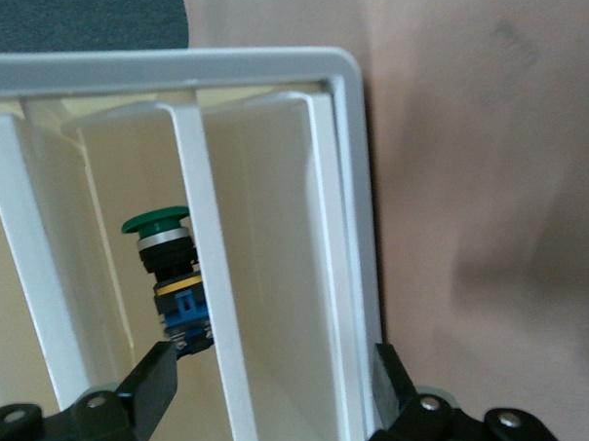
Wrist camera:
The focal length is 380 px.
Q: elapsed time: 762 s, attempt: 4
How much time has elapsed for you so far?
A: 762 seconds
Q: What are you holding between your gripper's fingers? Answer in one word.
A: Nothing
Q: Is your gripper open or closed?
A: My gripper is open.
Q: Do you think the point at <548, 7> or the button at <169, 275> is closer to the camera?
A: The point at <548, 7>.
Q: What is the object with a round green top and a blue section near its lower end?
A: It is a green push button switch.
